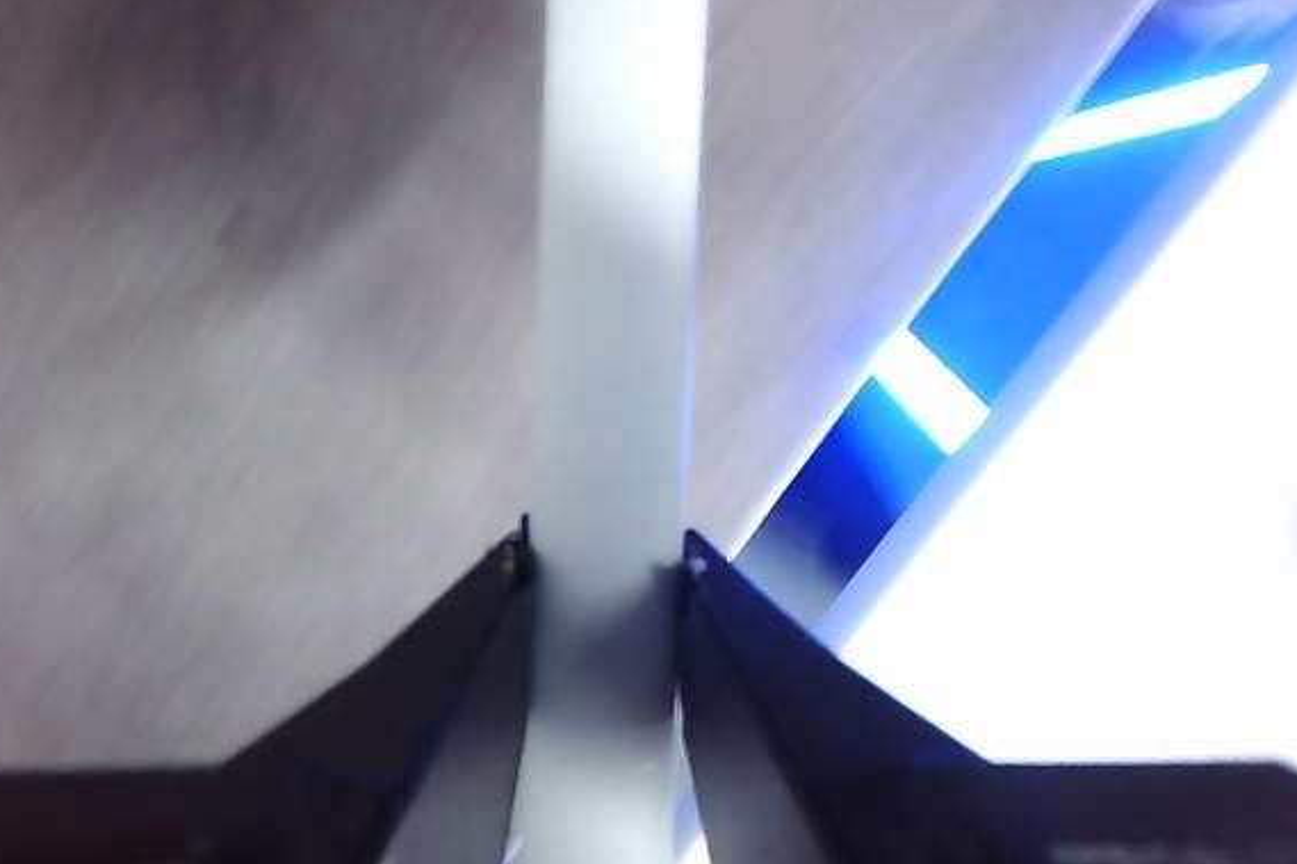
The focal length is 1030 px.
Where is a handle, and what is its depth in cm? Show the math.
Position in the image: (621, 265)
Edges: (542, 352), (690, 358)
Apparent size = √((690 - 542)² + (358 - 352)²) = 148 px
Actual size ≈ 1.6 cm
Distance = focal length · actual size / apparent size = 1030 · 1.6 / 148 = 11.1 cm
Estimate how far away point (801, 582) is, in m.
0.269
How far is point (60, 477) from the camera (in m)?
0.263
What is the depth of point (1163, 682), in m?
0.276
